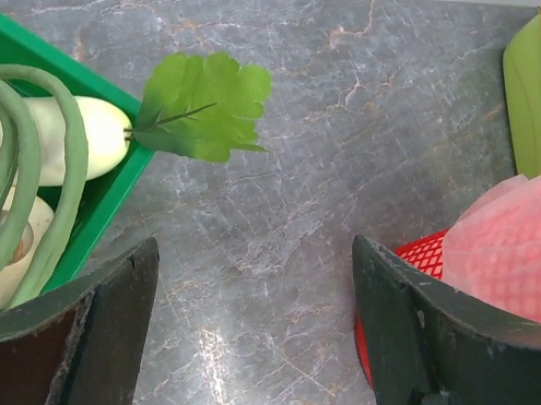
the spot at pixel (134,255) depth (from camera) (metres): 0.12
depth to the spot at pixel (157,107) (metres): 0.26
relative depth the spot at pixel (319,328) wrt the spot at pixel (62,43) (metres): 0.05
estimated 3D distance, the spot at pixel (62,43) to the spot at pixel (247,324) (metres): 0.27
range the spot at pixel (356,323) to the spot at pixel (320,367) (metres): 0.05
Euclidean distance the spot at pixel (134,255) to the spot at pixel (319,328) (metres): 0.29
